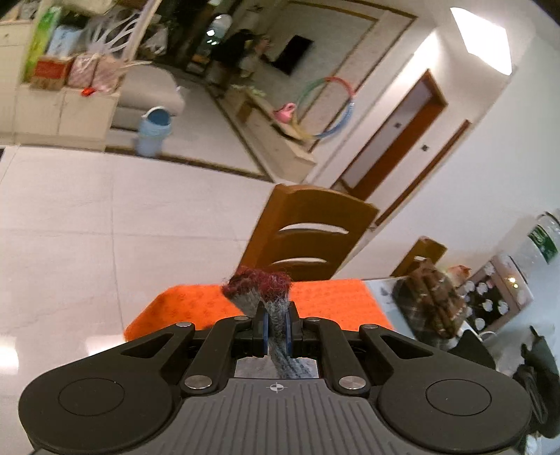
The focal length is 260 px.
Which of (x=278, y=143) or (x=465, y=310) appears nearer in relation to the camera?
(x=465, y=310)

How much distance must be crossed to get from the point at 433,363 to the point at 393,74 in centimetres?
293.9

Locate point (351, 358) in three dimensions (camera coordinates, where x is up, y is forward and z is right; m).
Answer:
(-0.034, 0.071, 0.023)

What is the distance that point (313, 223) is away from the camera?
0.640 metres

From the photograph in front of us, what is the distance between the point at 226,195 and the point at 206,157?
551 mm

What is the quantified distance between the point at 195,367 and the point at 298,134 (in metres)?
3.111

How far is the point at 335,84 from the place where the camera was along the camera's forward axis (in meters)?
2.638

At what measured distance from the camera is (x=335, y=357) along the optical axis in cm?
7.2

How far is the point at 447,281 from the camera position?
651 mm

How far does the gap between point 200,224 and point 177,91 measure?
131.2 centimetres

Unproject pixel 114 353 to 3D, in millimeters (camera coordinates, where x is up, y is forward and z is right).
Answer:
(-34, 65, -50)

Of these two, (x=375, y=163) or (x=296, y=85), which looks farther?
(x=375, y=163)

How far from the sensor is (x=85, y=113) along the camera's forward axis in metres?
1.229

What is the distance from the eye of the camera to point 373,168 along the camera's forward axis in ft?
11.696

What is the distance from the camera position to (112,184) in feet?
4.615

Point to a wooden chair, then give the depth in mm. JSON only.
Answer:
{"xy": [308, 238], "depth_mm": 676}

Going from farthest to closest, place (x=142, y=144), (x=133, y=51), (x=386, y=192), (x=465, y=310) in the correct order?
(x=386, y=192) → (x=142, y=144) → (x=133, y=51) → (x=465, y=310)

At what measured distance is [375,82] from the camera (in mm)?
2259
